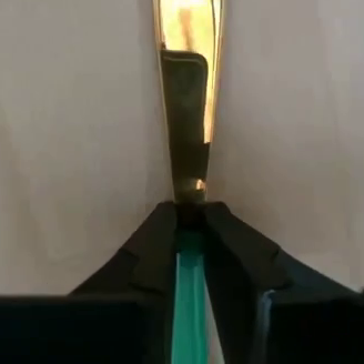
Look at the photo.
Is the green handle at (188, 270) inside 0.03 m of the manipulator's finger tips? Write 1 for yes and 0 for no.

1

